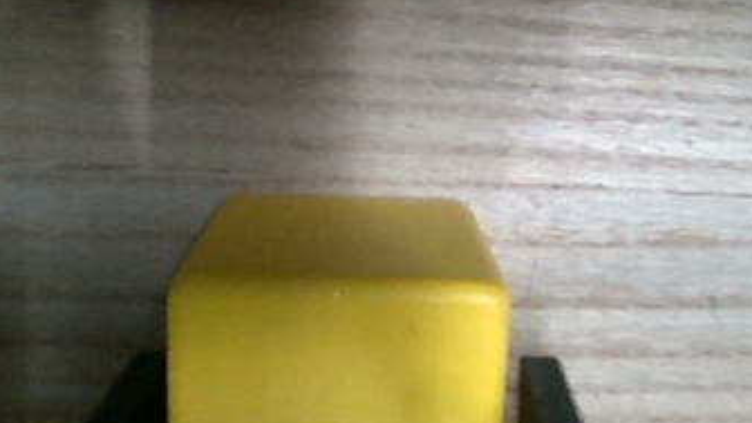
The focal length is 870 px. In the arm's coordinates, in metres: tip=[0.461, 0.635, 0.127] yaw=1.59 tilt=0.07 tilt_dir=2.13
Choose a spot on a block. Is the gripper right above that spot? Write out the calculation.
Block: pixel (334, 395)
Spot straight below the gripper: (353, 399)
Error right in the image ≈ -0.003 m
Error up in the image ≈ 0.018 m
Image right, in the arm's axes = (cos(yaw), sin(yaw)) = (cos(1.59), sin(1.59)) = (-0.019, 1.000)
Image up, in the arm's axes = (-sin(yaw), cos(yaw)) = (-1.000, -0.019)
Move = error right × image right + error up × image up = -0.003 × (-0.019, 1.000) + 0.018 × (-1.000, -0.019) = (-0.018, -0.003) m
New position = tip + move = (0.461, 0.635) + (-0.018, -0.003) = (0.443, 0.632) m
Distance to move = √((-0.018)² + (-0.003)²) = 0.018 m
Lined up (within 0.02 m)? 0.018 < 0.02, so yes
